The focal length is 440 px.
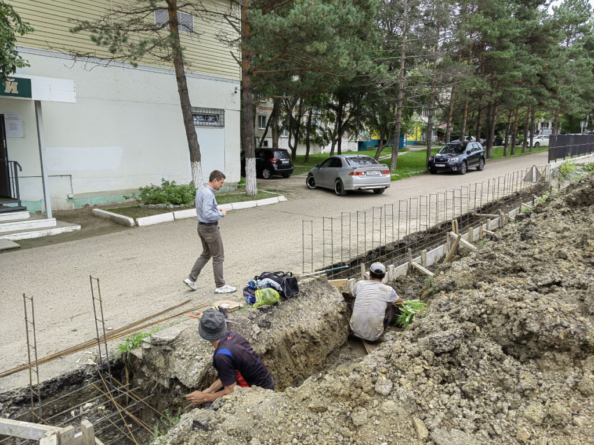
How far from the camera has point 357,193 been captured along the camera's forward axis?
16.5 metres

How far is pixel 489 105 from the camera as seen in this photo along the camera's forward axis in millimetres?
29984

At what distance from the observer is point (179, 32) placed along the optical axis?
1471 centimetres

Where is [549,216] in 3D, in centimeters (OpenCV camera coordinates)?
(479, -10, 828)

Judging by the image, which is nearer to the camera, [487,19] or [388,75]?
[388,75]

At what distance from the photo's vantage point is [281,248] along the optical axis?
8.77 metres

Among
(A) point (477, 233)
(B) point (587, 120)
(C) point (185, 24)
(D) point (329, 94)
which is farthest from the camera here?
(B) point (587, 120)

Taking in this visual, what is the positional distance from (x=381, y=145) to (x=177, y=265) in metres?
20.5

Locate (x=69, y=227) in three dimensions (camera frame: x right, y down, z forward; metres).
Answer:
(-5.51, 0.12, 10.56)

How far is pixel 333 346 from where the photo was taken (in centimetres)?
589

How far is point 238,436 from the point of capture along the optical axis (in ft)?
9.43

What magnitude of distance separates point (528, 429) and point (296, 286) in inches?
129

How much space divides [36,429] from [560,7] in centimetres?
3696

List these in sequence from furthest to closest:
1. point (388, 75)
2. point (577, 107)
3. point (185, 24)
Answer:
point (577, 107) > point (388, 75) > point (185, 24)

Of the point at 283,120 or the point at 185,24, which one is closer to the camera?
the point at 185,24

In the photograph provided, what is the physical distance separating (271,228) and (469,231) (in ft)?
15.0

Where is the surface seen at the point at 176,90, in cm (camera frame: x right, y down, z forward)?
(-409, -448, 1472)

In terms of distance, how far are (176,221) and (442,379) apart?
941 cm

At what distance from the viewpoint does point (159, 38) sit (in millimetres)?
12148

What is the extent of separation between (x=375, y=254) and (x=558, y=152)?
19186 mm

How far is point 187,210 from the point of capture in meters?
12.0

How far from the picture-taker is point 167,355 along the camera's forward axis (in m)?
4.47

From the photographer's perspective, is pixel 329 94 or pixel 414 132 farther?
pixel 414 132
